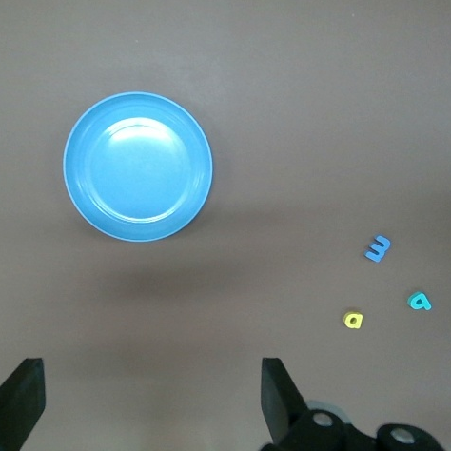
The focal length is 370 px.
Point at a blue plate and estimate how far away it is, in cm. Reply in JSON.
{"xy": [139, 160], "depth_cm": 50.3}
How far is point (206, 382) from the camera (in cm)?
58.5
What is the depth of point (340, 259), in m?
0.544
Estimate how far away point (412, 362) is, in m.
0.585
